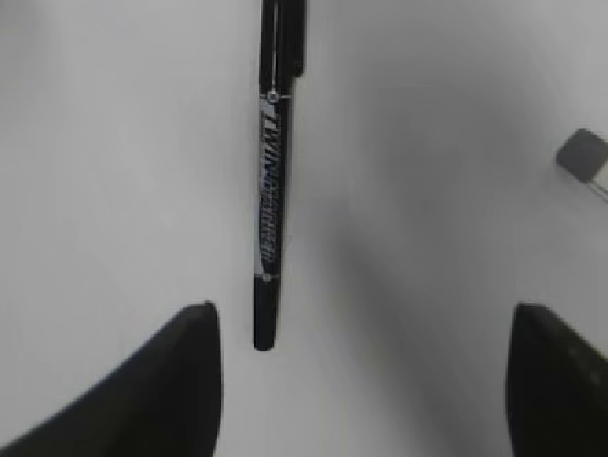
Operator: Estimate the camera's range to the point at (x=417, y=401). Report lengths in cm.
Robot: 26.0
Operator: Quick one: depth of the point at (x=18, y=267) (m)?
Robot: 0.251
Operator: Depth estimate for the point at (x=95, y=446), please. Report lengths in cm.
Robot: 7.9
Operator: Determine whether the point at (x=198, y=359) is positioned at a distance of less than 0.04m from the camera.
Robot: no
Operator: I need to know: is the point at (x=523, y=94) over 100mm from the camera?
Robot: yes
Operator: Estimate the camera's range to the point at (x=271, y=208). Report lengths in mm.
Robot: 234
